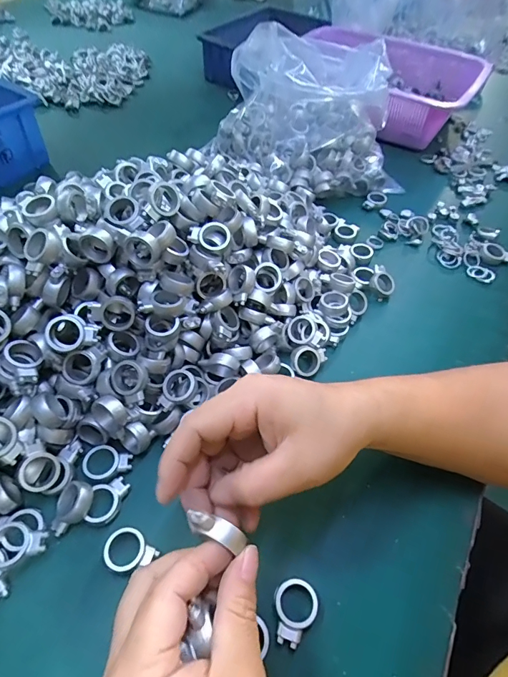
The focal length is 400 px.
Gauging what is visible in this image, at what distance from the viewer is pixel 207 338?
33.6cm

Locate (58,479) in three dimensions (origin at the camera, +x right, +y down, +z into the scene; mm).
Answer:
(-136, 99, 277)

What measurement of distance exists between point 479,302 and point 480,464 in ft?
0.684

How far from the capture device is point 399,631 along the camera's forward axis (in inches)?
9.48

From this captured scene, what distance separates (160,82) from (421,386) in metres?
0.756

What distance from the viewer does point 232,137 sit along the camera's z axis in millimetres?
494

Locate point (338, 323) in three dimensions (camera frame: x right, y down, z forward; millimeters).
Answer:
(79, -14, 369)

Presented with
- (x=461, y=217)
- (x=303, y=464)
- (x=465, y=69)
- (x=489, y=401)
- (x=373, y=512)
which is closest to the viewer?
(x=303, y=464)

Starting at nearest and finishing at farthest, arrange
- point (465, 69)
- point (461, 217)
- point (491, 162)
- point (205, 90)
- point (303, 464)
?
point (303, 464) < point (461, 217) < point (491, 162) < point (465, 69) < point (205, 90)

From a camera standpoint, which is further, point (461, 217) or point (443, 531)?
point (461, 217)

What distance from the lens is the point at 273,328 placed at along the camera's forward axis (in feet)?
1.118

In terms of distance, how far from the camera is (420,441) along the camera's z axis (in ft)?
0.829

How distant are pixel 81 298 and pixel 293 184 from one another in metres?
0.301

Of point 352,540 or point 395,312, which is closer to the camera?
point 352,540

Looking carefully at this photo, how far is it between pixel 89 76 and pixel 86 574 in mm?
761

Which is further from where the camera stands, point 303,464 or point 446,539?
point 446,539

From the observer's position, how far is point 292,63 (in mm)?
392

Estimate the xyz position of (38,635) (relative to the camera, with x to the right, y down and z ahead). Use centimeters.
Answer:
(-12.6, 17.3, 23.2)

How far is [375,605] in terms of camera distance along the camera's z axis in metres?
0.249

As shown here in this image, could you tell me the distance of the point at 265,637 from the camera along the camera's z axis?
0.230 meters

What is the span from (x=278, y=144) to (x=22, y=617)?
0.502 metres

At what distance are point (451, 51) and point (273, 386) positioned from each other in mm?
652

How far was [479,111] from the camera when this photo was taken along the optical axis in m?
0.621
